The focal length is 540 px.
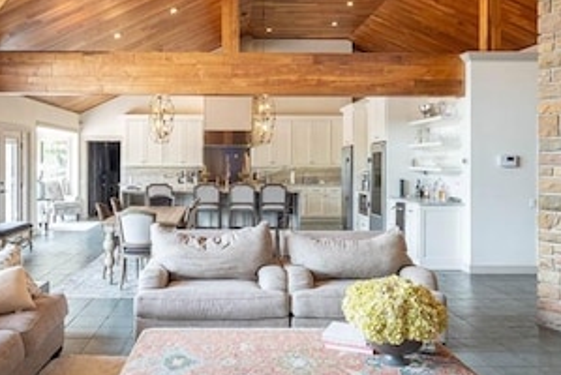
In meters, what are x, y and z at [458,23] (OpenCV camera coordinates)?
(2.67, -2.52, 8.38)

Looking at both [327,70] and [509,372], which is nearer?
[509,372]

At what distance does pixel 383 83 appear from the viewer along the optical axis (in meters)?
6.83

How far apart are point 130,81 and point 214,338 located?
4.33 metres

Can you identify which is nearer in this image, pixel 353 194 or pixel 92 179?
pixel 353 194

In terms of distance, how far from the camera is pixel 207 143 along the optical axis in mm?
11562

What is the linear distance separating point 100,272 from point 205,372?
4375mm

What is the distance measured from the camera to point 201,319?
12.3ft

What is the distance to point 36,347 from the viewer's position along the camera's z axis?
3.18 m

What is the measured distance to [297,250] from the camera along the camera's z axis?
4316 mm

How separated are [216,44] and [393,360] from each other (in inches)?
368

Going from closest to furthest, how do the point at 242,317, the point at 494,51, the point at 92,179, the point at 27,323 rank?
the point at 27,323
the point at 242,317
the point at 494,51
the point at 92,179

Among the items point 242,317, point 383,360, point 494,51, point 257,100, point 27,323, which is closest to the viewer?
point 383,360

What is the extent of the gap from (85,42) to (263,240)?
16.1 feet

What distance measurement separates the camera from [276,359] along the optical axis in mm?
2572

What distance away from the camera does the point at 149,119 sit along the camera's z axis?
11.6 metres

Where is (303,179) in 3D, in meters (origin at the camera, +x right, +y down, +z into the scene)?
(0.44, -0.21, 12.01)

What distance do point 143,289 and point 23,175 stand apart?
6920mm

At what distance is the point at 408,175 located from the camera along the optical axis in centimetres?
865

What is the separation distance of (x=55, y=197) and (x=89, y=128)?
1979mm

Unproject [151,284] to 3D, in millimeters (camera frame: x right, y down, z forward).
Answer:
(-947, 691, 3859)

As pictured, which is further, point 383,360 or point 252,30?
point 252,30

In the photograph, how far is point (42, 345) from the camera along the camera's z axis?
329cm
